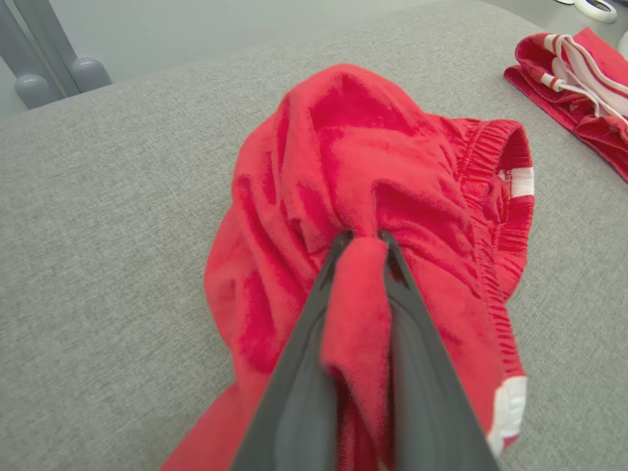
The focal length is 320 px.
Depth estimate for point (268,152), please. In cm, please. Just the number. 12.1
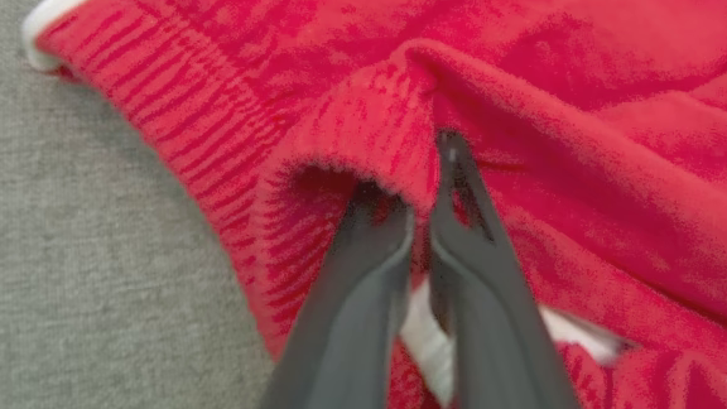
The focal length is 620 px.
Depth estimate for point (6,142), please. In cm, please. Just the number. 11.3
